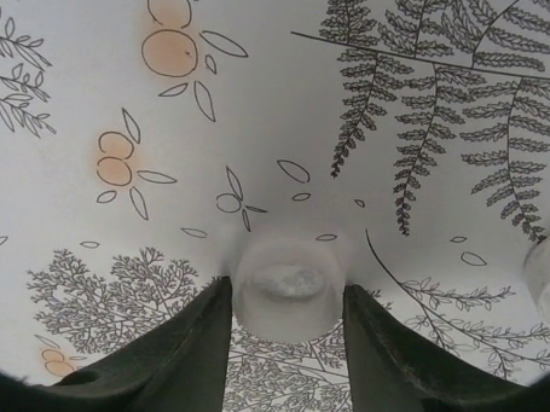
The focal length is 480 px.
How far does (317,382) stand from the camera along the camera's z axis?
174 mm

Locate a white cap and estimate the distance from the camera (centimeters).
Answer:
[288,285], 14.3 centimeters

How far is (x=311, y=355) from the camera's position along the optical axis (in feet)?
0.544

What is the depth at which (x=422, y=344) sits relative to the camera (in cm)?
9.1

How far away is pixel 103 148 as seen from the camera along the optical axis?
0.413ft

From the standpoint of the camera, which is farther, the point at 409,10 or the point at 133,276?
the point at 133,276

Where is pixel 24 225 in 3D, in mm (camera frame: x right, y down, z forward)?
(-74, 6, 142)

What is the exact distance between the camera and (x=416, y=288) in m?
0.144

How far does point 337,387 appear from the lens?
175mm

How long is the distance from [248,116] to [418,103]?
1.61 inches

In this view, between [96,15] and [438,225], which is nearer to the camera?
[96,15]

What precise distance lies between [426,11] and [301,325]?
0.094m

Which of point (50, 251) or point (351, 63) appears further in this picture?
point (50, 251)

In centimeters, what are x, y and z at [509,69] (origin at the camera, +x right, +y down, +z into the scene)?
(5.3, -3.1, 10.6)

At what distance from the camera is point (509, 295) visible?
143 mm

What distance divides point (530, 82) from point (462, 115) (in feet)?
0.052

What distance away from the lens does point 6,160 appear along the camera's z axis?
0.130 m

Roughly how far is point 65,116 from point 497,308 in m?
0.137
